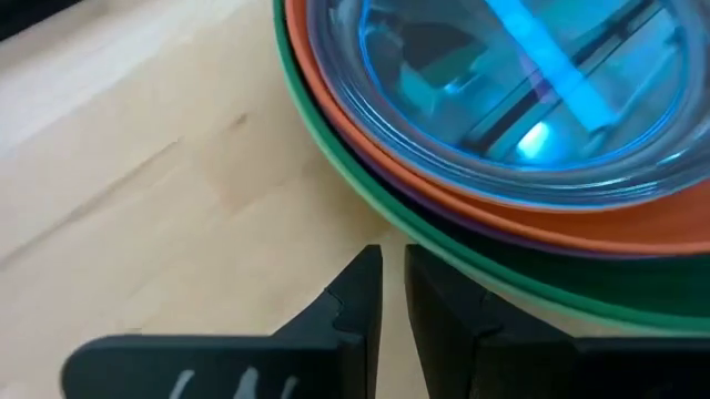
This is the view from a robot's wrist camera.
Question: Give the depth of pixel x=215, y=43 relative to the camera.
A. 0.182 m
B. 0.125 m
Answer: A

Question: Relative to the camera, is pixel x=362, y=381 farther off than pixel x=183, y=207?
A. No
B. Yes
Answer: A

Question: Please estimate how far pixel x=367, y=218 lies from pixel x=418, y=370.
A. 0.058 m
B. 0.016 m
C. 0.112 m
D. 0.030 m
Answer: A

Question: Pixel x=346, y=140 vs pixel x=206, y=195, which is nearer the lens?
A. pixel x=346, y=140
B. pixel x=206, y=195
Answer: A

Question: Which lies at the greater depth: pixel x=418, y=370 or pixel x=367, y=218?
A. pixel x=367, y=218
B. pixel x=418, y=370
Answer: A

